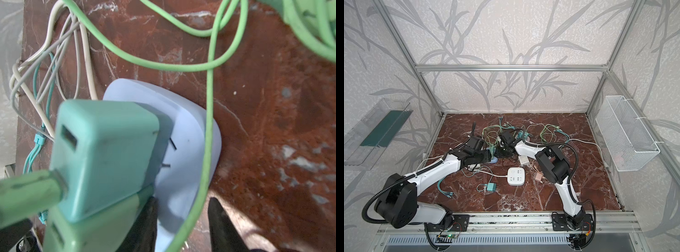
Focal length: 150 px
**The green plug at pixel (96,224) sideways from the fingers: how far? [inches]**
left 1.3

